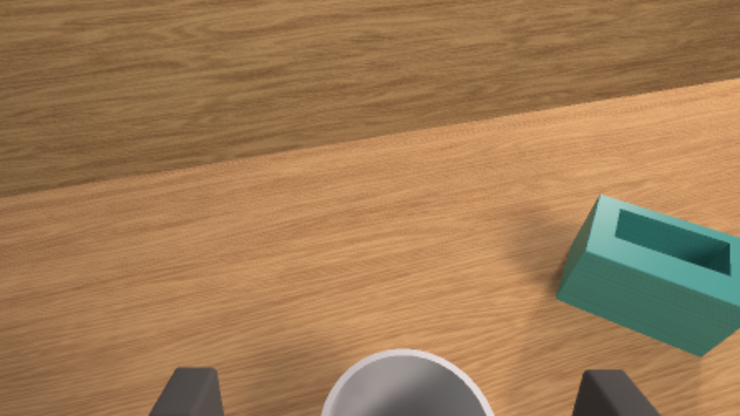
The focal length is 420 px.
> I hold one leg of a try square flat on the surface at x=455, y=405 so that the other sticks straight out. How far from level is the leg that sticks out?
Around 0°
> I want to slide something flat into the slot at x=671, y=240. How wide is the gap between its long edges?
Around 2.9 cm
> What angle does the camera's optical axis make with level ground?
Around 44°
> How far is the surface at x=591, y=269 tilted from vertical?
Around 0°
